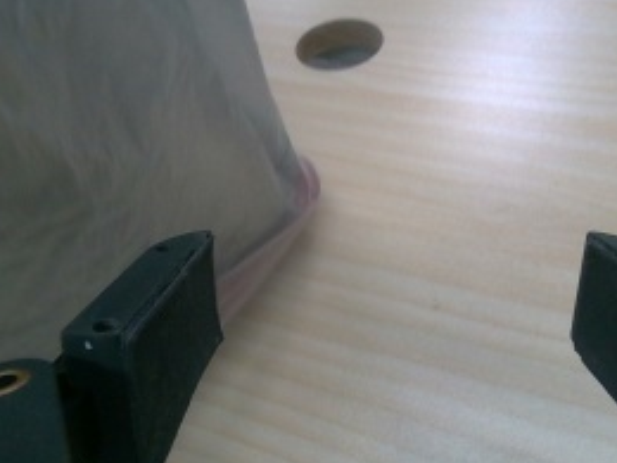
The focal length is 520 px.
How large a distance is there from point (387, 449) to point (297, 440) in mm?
29

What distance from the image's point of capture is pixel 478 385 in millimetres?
164

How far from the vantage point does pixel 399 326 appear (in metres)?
0.18

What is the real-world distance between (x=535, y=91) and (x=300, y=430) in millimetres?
183

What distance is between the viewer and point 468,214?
0.20 metres

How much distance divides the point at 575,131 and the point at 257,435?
178mm

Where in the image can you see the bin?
(24, 155)

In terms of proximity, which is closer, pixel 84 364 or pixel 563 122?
pixel 84 364

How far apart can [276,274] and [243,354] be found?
1.34 inches

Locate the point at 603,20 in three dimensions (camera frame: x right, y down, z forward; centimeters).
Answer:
(15.4, -11.0, 25.5)

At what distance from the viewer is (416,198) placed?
212 mm

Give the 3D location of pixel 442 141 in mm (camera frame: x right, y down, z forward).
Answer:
(60, -40, 227)

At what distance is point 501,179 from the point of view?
0.683ft

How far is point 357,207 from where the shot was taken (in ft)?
0.71

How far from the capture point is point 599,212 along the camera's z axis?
0.623 feet

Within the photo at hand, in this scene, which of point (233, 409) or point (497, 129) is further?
point (497, 129)

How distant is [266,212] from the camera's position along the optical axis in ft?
0.61

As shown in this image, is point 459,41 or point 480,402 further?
point 459,41
